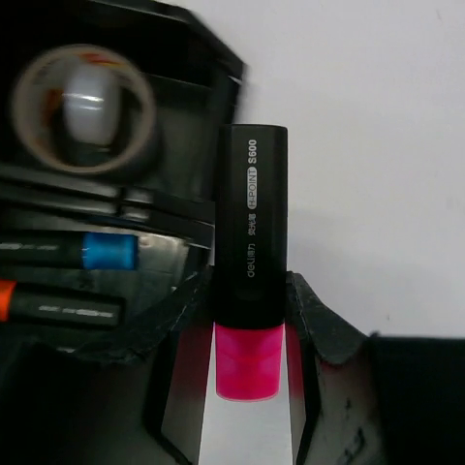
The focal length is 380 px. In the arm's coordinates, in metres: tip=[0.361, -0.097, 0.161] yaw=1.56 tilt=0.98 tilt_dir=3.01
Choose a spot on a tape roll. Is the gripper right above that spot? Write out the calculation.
Tape roll: at (40, 86)
Spot straight below the gripper: (249, 278)
Error right in the image ~ -0.125 m
Error up in the image ~ 0.122 m
Image right, in the arm's axes = (cos(yaw), sin(yaw)) = (cos(1.56), sin(1.56)) = (0.011, 1.000)
Image up, in the arm's axes = (-sin(yaw), cos(yaw)) = (-1.000, 0.011)
Move = error right * image right + error up * image up = -0.125 * (0.011, 1.000) + 0.122 * (-1.000, 0.011) = (-0.123, -0.124) m
Goal = tip + move = (0.361, -0.097) + (-0.123, -0.124) = (0.238, -0.221) m
Distance to move = sqrt((-0.123)**2 + (-0.124)**2) = 0.175 m
Lined up (within 0.02 m)? 0.175 >= 0.02, so no
